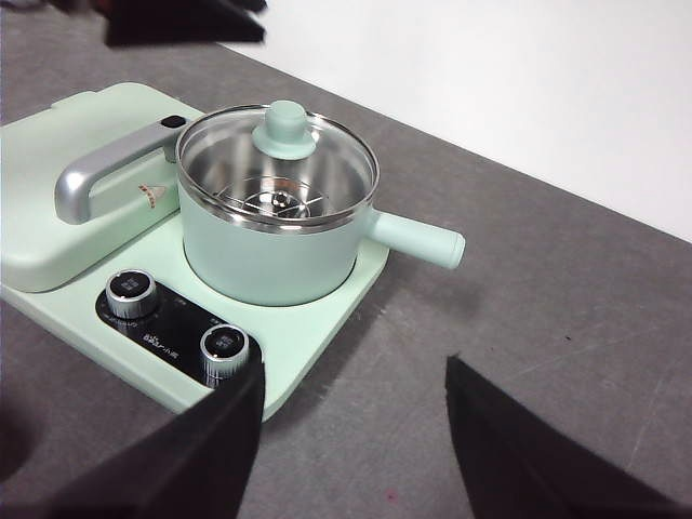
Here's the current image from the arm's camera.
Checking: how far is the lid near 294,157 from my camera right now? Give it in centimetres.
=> about 36.1 cm
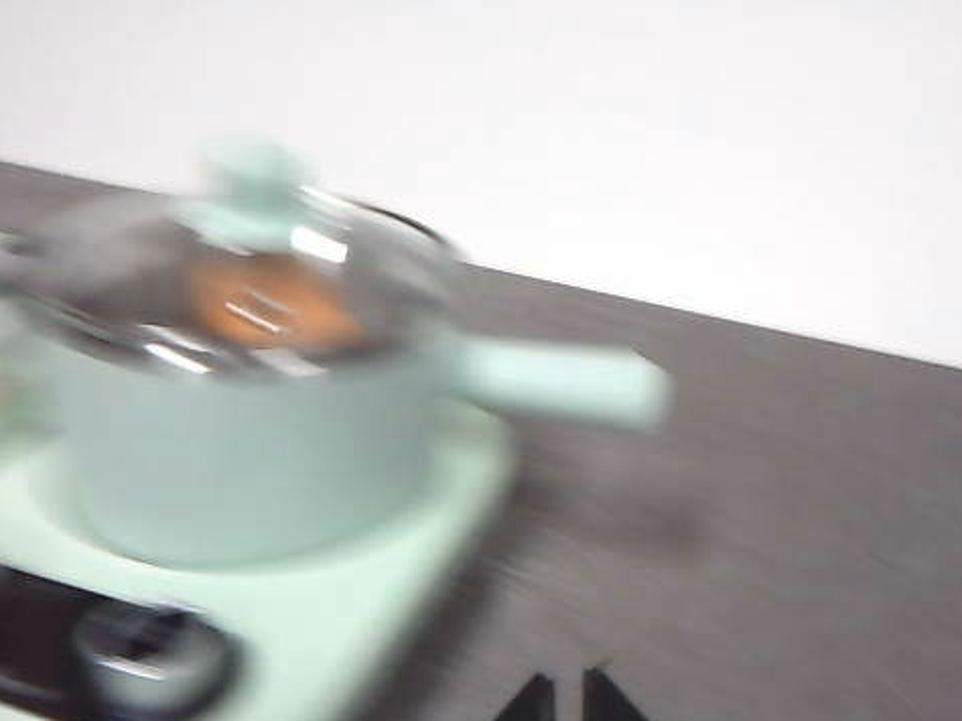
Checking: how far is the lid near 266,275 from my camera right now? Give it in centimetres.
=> about 31.9 cm
